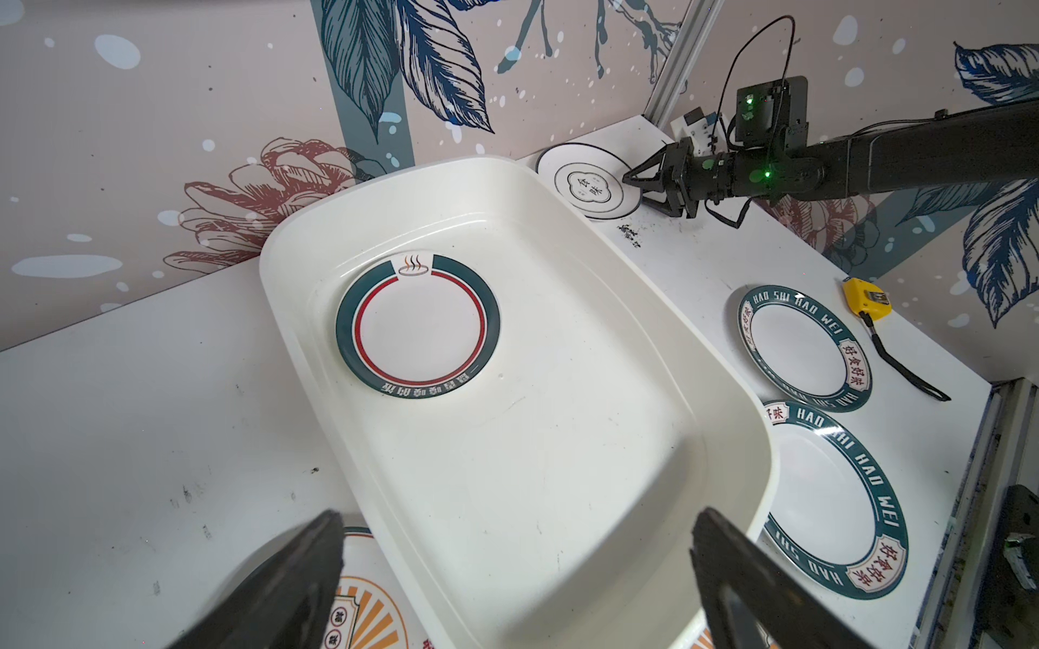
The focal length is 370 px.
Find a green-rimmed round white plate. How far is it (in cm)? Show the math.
Position in the image: (835, 523)
Endpoints: (836, 421), (836, 592)
Span in pixels = 592 - 421 = 171 px
True span ≈ 17.3 cm
Depth = focal length × true span / span in pixels = 370 × 17.3 / 171 = 37.4 cm
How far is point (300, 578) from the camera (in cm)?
7.6
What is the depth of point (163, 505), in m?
0.300
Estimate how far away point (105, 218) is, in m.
0.341
